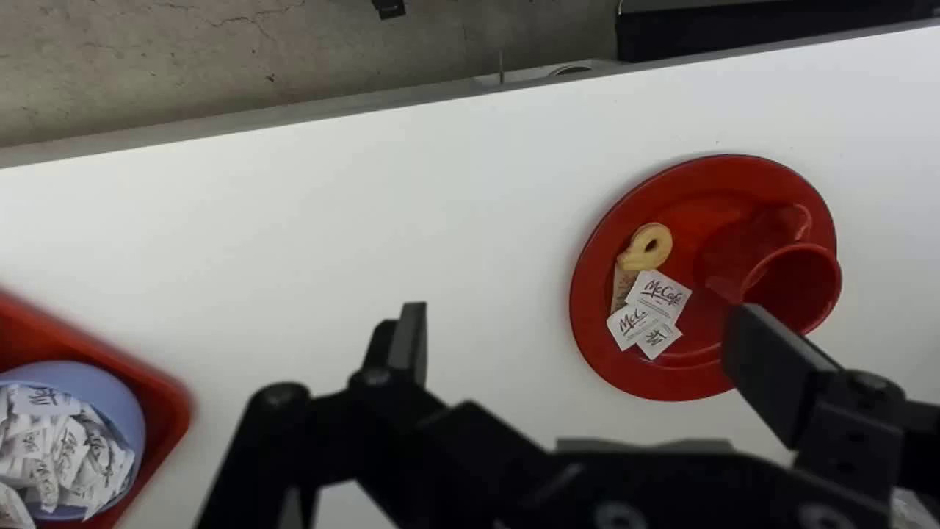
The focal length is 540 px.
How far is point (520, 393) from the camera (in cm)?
57.0
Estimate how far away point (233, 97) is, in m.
1.292
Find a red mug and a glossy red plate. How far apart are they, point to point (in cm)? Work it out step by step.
Red mug: pixel (752, 269), depth: about 45.0 cm
Glossy red plate: pixel (709, 192), depth: about 48.8 cm
Gap in the image plane: about 7.2 cm
Depth gap = 48.8 - 45.0 = 3.8 cm
Distance = sqrt(gap in the image plane^2 + depth gap^2) = sqrt(7.2^2 + 3.8^2) = 8.1 cm
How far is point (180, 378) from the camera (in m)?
0.524
